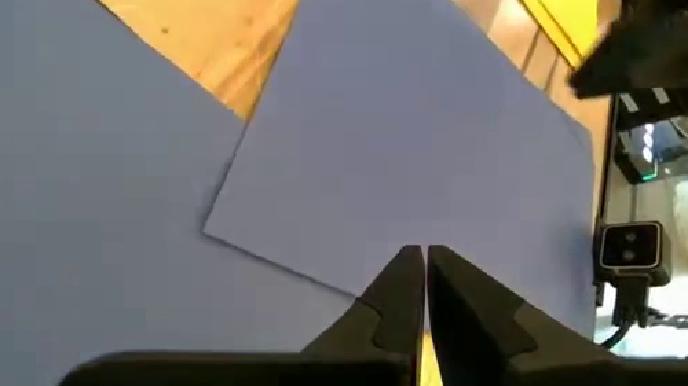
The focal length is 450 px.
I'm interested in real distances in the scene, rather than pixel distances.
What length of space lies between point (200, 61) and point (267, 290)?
10.8cm

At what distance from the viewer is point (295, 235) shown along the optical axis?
21.7 centimetres

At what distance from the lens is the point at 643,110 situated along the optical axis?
2.405 feet

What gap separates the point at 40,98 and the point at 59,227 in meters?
0.047

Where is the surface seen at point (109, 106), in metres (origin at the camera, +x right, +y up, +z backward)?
(-0.091, 0.034, -0.178)

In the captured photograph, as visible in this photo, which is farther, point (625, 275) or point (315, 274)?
point (625, 275)

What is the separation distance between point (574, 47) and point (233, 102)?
1.357 ft

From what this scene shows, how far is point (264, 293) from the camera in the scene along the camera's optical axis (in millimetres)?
202

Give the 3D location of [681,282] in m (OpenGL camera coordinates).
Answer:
(2.504, -0.664, -3.141)

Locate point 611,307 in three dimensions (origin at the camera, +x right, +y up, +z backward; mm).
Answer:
(239, -102, -383)

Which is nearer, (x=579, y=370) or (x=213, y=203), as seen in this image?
(x=579, y=370)

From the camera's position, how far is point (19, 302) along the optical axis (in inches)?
5.87

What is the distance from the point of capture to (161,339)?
172 mm

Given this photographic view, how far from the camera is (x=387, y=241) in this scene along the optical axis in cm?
25.2

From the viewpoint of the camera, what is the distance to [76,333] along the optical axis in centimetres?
15.7

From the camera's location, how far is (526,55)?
16.00 inches

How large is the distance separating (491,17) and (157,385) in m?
0.410

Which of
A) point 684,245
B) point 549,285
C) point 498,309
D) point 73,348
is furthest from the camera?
point 684,245

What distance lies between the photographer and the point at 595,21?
1.709 ft

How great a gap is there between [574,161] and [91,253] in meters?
0.410

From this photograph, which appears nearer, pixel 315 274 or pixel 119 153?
pixel 119 153

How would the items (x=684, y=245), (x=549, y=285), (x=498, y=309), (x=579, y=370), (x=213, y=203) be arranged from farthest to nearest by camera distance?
(x=684, y=245)
(x=549, y=285)
(x=213, y=203)
(x=498, y=309)
(x=579, y=370)

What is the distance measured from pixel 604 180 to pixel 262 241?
405mm
